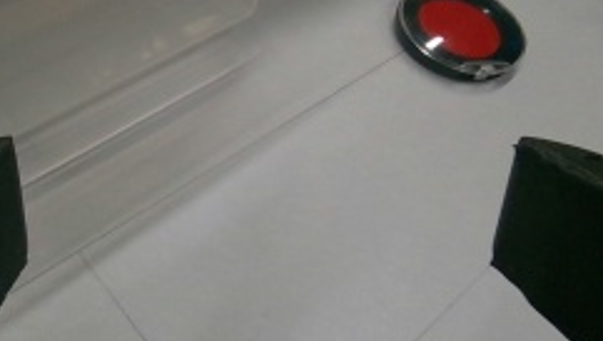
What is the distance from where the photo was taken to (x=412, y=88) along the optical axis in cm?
25.3

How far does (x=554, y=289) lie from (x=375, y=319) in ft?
0.330

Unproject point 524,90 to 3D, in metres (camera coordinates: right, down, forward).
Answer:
(0.102, -0.037, 0.271)

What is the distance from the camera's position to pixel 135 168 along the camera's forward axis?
0.192 meters

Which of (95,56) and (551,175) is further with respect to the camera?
(95,56)

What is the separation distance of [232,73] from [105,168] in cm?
7.1

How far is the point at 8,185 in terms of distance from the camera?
3.20 inches

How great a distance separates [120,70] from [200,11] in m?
0.043

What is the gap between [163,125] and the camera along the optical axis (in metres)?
0.206

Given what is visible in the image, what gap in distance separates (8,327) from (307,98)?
145 mm

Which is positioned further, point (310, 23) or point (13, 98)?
point (310, 23)

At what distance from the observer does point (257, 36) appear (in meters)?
0.247

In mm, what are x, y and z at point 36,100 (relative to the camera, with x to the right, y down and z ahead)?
(-93, -25, 181)

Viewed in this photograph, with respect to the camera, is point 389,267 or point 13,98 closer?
point 13,98

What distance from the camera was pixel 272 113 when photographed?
0.223 metres

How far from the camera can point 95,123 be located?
198 mm

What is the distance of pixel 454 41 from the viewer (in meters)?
0.266

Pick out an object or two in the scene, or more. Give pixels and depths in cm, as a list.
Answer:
- drawer (83, 23): 18.1 cm
- disc (459, 31): 27.0 cm
